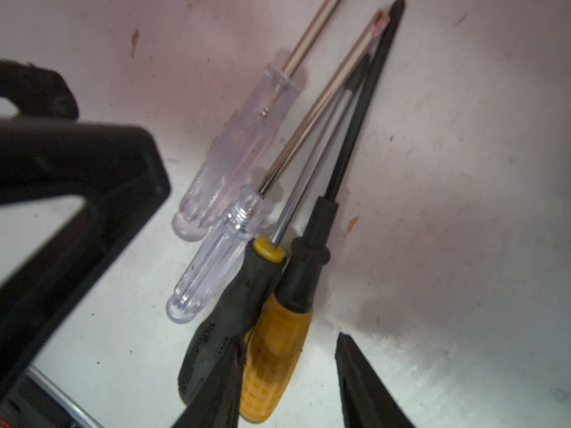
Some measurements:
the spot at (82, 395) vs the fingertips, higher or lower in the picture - lower
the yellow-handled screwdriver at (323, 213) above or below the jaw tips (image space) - above
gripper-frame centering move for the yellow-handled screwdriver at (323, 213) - right by 1.5 cm and up by 4.6 cm
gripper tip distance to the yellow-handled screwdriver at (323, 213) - 5.2 cm
